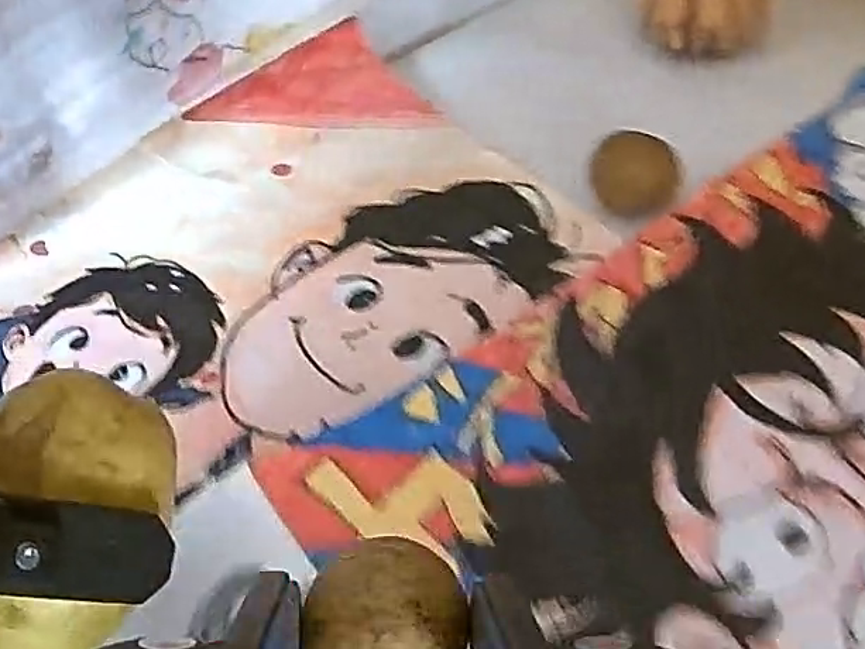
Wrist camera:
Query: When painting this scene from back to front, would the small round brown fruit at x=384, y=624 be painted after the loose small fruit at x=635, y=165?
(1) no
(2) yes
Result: 2
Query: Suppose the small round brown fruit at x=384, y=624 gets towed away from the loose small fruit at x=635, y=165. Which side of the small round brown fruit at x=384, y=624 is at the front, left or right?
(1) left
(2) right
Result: 1
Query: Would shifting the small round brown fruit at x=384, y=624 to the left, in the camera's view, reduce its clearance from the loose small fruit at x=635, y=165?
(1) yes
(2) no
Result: 2
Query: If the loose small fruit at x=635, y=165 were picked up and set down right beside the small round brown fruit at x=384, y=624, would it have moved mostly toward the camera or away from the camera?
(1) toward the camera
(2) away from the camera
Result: 1
